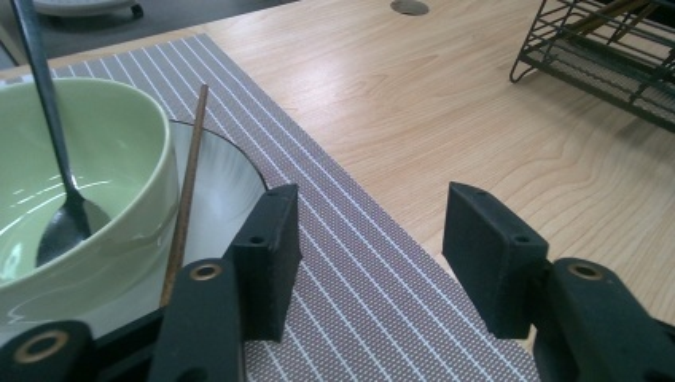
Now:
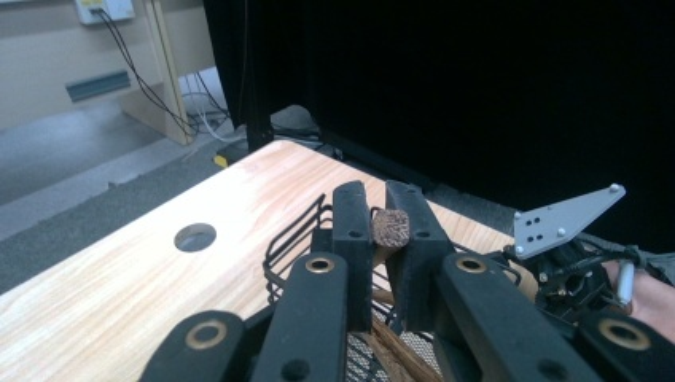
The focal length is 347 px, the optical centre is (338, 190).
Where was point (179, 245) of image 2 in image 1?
[397, 8]
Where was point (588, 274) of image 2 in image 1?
out of view
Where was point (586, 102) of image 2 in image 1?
out of view
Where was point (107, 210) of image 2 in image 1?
hidden
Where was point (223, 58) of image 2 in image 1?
out of view
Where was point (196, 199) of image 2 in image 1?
out of view
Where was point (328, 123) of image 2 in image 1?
hidden
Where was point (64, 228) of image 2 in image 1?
hidden
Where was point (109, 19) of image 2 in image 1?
out of view
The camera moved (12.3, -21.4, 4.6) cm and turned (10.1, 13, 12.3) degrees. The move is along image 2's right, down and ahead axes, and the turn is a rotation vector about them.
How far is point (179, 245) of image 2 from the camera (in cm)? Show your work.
Match in image 1: (397, 8)
Lens distortion: small
Corrected for the turn = (397, 8) rotated by (-10.1, -13, -12.3) degrees = (286, 80)
Shift in y = 80 - 245 = -165 px
Pixels from centre = 80 - 190 = -110 px
Depth = (focal length * move down - pixels from centre * move ahead) / shift = (347 * (-21.4) - (-110) * 4.6) / (-165) = (-7425.8 - (-506)) / (-165) = -6919.8 / (-165) = 41.9 cm
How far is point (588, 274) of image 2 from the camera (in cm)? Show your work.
Match in image 1: out of view, so can't triangulate
Depth by eye ≈ 27.4 cm
